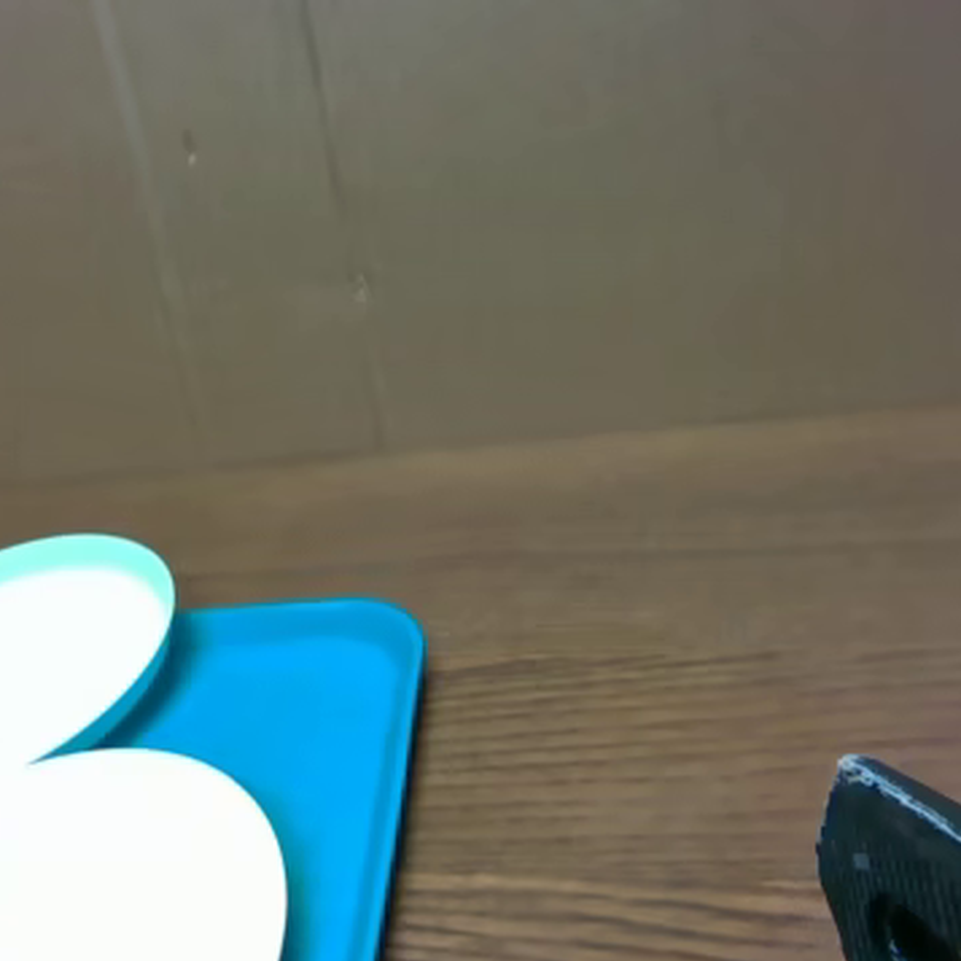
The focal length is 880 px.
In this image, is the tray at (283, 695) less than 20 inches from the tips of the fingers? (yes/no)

Yes

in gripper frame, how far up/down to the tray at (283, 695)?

Down 7.5 inches

